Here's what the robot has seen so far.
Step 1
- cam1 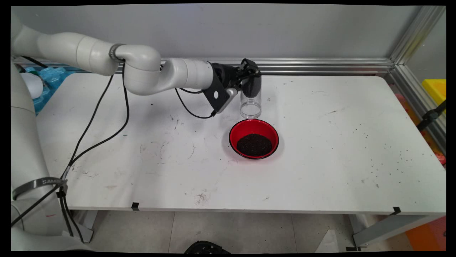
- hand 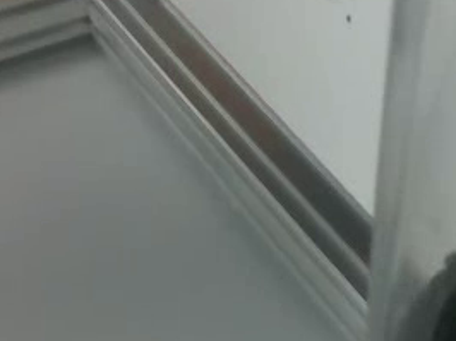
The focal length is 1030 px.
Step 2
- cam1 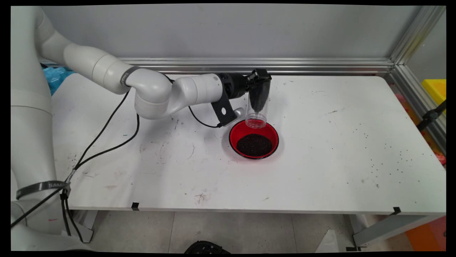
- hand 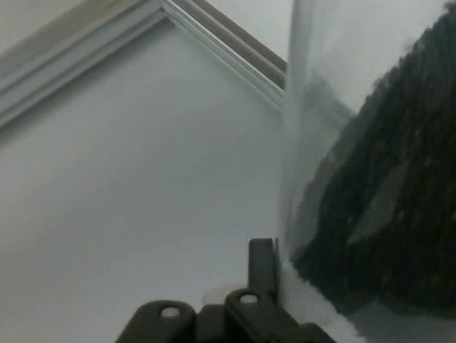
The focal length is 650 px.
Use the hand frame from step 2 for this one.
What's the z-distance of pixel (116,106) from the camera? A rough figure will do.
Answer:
Around 904mm.
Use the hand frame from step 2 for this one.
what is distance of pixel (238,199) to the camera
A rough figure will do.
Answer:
Around 756mm.
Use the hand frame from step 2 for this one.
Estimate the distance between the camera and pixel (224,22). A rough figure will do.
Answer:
Around 859mm.
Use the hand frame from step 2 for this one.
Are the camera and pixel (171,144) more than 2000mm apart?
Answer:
No.
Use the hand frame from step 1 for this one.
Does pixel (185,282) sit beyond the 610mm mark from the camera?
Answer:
Yes.
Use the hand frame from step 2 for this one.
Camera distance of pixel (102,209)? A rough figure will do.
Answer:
Around 807mm.
